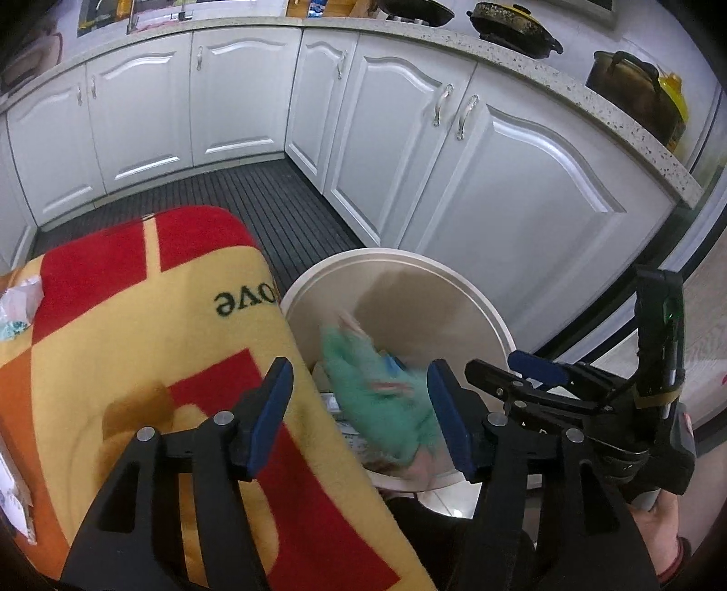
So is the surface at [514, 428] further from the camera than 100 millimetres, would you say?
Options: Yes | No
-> No
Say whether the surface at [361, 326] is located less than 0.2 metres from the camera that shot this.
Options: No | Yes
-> No
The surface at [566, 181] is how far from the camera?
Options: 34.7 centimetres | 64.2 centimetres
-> 34.7 centimetres
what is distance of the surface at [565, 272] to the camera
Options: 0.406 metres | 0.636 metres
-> 0.406 metres
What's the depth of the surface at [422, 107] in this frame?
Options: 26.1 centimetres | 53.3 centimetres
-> 53.3 centimetres
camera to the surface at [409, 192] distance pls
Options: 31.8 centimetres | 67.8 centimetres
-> 67.8 centimetres
